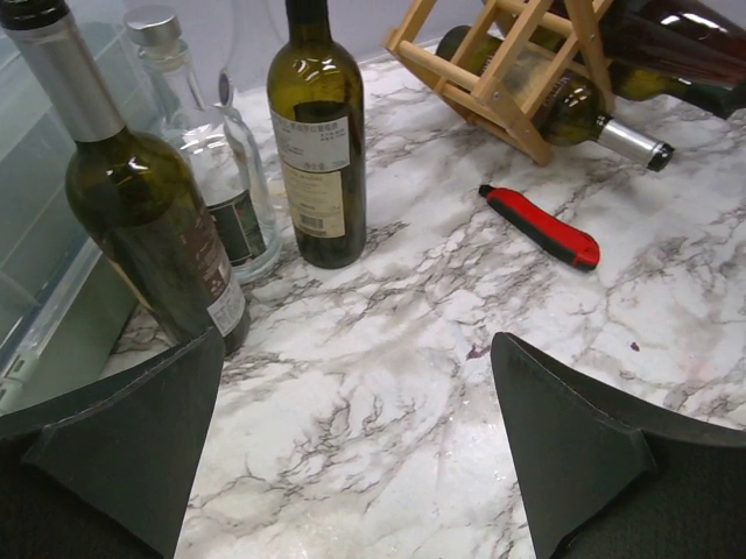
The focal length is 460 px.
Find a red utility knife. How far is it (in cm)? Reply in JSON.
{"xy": [543, 227], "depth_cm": 48.5}
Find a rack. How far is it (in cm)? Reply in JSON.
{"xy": [501, 70], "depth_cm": 37.7}
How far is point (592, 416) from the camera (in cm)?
8.2
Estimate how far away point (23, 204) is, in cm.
30.3
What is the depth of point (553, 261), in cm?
48.2
